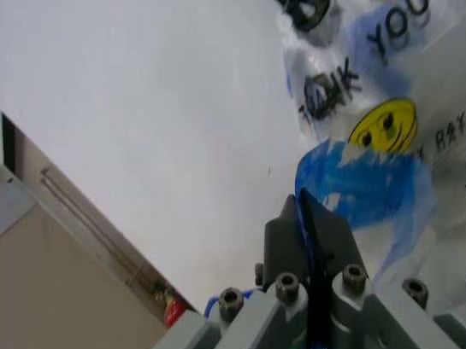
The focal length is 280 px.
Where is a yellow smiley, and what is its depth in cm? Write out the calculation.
Location: (388, 130)
Edges: (357, 125), (416, 125)
Span in pixels = 416 - 357 = 59 px
Real span ≈ 8.2 cm
Distance from the camera = focal length · real span / span in pixels = 280 · 8.2 / 59 = 38.9 cm
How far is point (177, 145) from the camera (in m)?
0.640
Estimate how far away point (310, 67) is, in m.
0.429
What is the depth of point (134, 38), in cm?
55.4
